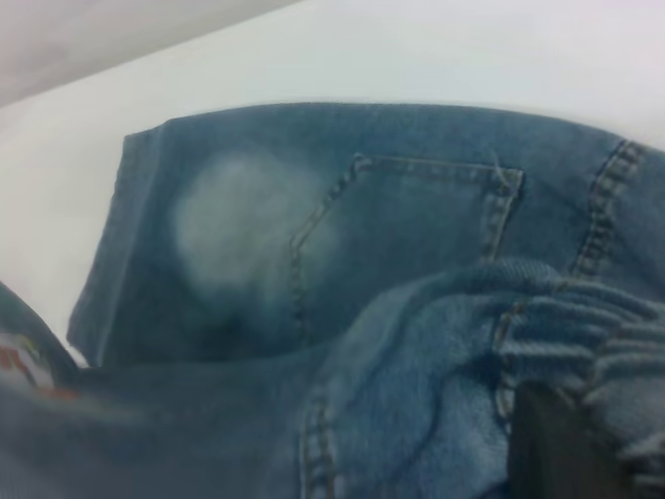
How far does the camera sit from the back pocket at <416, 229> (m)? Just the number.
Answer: 0.332
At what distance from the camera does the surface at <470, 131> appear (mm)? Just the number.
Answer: 327
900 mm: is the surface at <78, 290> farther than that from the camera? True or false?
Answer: False.
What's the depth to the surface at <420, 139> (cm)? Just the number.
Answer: 34.5
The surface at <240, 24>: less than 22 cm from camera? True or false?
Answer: False.
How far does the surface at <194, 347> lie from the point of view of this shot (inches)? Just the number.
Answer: 16.6
